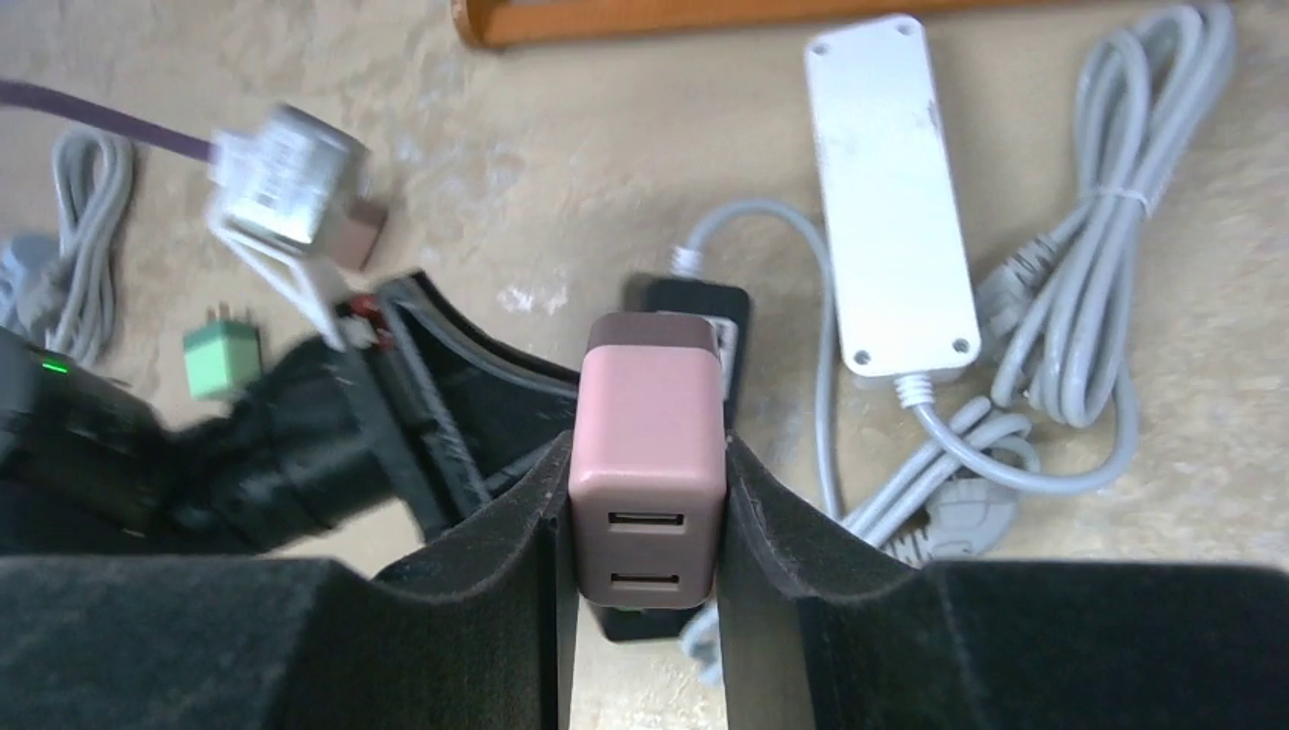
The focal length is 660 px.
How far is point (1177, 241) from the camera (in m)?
0.266
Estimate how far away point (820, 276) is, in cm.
31.7
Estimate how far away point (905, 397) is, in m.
0.259
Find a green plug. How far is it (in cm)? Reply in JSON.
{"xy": [221, 345], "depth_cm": 42.0}
